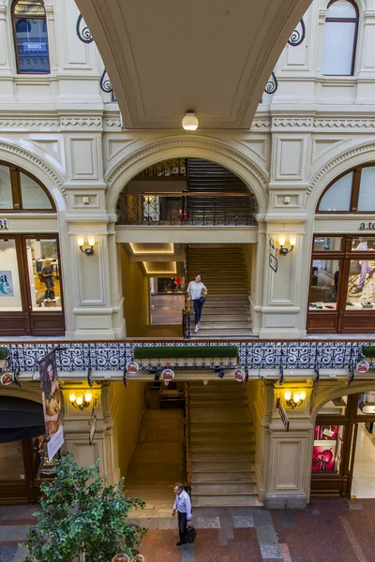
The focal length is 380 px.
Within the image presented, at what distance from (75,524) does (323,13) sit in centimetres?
1024

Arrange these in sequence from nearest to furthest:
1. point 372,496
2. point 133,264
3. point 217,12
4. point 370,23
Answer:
1. point 217,12
2. point 370,23
3. point 372,496
4. point 133,264

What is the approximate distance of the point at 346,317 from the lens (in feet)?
31.5

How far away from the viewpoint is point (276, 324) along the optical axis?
9266 mm

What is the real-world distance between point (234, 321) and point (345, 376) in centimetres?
315

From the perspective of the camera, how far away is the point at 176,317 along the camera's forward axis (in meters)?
23.9

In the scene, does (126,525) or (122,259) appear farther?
(122,259)

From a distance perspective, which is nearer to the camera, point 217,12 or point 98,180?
point 217,12

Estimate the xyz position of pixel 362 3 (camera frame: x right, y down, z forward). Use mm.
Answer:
(3701, -5884, 8086)

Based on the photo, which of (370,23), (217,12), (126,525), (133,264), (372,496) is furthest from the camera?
(133,264)

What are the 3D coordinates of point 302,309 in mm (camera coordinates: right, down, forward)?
(2795, 696, 9297)

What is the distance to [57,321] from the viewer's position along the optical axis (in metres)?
9.44

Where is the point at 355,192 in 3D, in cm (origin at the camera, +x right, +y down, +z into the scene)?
(399, -210, 905)

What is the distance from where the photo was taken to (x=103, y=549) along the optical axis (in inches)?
201

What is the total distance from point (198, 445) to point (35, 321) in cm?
558

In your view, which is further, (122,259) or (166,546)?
(122,259)

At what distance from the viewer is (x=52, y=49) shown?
821 centimetres

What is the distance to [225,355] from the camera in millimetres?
8055

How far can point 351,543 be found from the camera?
28.0 feet

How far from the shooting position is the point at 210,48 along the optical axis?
4.94 m

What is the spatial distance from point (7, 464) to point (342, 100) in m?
12.1

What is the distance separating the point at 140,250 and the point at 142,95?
248 inches

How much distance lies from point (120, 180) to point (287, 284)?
459cm
